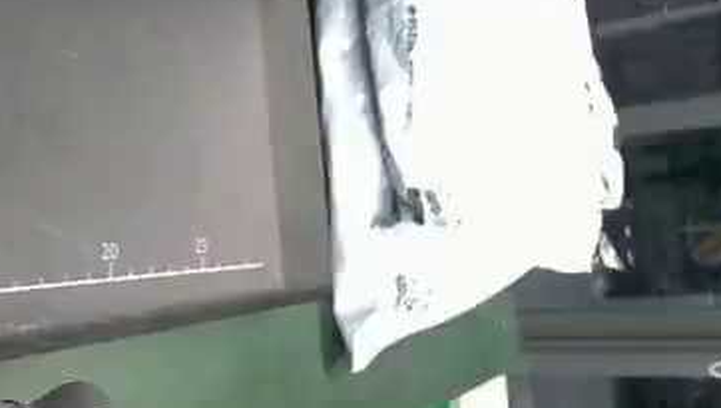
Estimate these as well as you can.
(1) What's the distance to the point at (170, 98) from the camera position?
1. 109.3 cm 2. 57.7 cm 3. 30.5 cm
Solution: 3. 30.5 cm
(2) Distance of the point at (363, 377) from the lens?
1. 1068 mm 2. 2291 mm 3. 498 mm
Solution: 3. 498 mm
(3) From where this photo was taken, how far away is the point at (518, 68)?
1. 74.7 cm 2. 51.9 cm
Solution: 2. 51.9 cm
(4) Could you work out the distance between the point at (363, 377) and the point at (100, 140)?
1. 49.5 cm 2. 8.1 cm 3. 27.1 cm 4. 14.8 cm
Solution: 3. 27.1 cm
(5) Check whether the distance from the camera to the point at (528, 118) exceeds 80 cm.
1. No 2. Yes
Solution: 1. No
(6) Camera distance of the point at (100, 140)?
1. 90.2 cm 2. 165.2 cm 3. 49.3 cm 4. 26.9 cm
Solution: 4. 26.9 cm
